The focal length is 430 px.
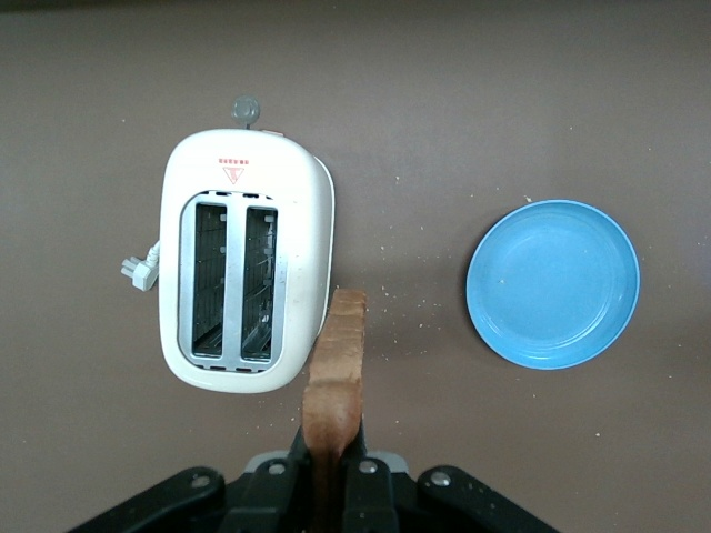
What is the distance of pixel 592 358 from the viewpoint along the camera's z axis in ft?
1.735

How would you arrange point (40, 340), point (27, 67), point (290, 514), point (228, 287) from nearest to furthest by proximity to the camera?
point (290, 514) → point (228, 287) → point (27, 67) → point (40, 340)

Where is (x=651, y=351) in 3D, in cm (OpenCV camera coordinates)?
(36.2, 9.9, 52.8)

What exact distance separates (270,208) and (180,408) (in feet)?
1.085

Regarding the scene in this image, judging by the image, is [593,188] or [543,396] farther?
[543,396]

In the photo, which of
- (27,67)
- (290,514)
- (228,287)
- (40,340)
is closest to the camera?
(290,514)

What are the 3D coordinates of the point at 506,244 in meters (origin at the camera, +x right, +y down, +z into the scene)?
(0.170, -0.031, 0.498)

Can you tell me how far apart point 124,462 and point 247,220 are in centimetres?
40.7

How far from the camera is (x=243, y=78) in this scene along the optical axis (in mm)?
482

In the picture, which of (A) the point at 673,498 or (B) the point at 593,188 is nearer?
(B) the point at 593,188

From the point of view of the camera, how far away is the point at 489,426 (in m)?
0.542

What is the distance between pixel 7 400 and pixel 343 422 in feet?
2.000

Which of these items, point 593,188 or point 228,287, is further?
point 593,188

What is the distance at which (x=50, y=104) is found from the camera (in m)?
0.486

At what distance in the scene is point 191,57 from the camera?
479 millimetres

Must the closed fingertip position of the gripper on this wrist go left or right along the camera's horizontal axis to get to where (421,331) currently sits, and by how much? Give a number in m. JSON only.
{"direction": "right", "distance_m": 0.086}

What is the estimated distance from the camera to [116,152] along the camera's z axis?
0.493 meters

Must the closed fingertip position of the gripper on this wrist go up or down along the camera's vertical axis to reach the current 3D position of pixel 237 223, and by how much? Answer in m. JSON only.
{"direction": "up", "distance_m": 0.101}

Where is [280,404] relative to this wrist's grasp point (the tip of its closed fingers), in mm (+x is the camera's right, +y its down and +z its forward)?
(-88, 104, 373)

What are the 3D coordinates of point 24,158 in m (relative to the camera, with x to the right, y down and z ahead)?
(-0.387, -0.131, 0.494)

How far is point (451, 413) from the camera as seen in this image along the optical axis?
0.539m

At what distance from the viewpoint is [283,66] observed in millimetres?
480

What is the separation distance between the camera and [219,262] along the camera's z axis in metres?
0.401

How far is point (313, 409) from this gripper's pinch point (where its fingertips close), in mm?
44

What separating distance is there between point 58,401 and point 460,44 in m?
0.646

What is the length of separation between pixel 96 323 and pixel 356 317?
47.1cm

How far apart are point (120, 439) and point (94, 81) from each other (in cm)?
43.2
